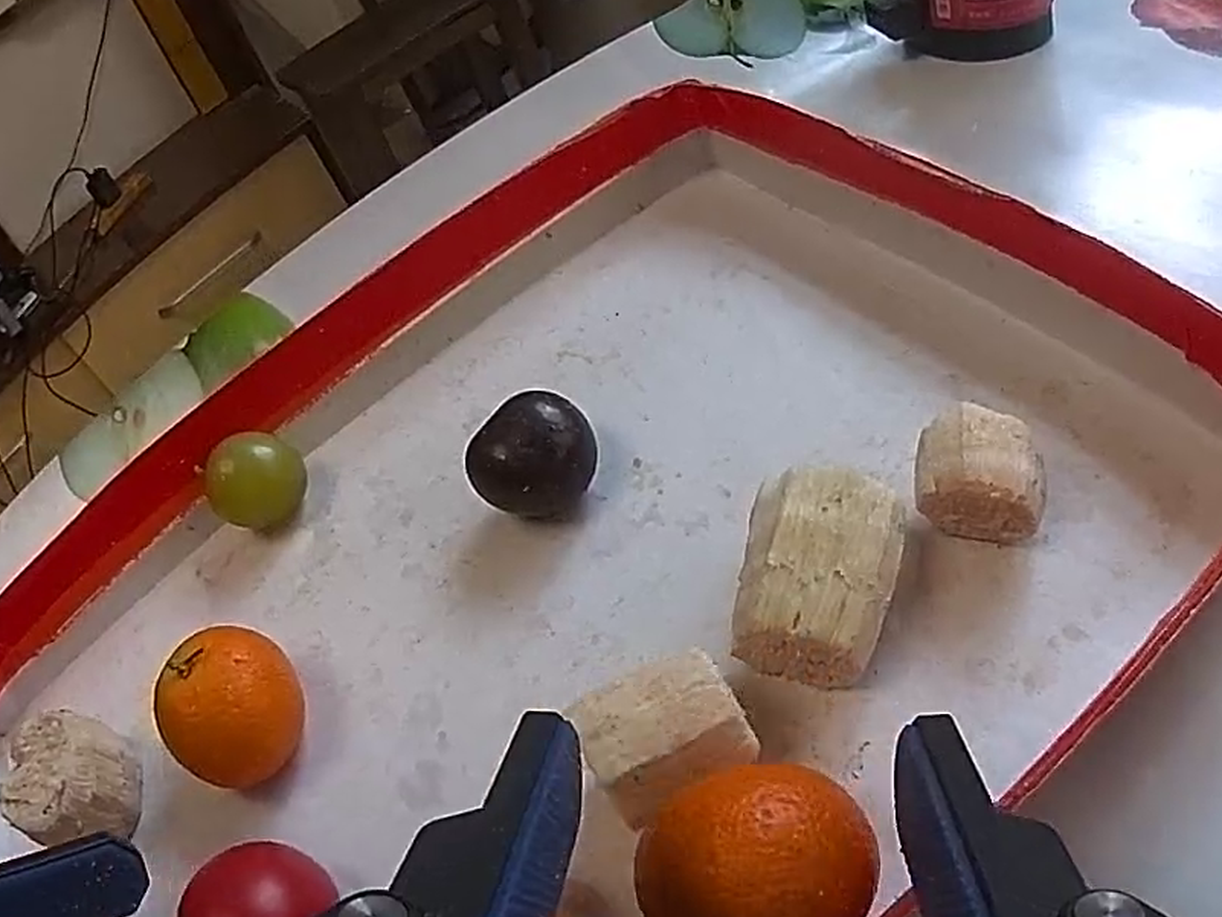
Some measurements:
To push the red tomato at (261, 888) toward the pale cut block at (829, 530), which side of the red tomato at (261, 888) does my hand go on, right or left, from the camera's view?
left
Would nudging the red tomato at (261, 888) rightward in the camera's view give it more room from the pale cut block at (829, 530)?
no
